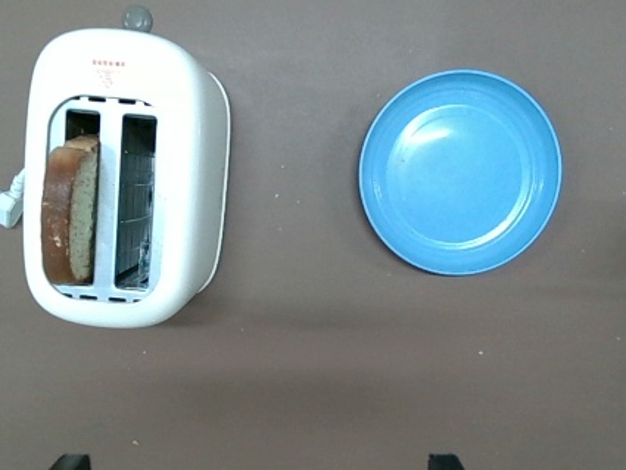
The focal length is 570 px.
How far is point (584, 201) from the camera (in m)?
0.581
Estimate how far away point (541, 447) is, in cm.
61.2
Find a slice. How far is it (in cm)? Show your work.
Position in the image: (68, 199)
Edge pixels: (65, 284), (72, 138)
Size in the image = sqrt((72 - 65)^2 + (284 - 138)^2) = 146 px
True size ≈ 10.2 cm
Distance from the camera = focal length * true size / size in the image = 570 * 10.2 / 146 = 39.8 cm
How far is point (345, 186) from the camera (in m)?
0.576
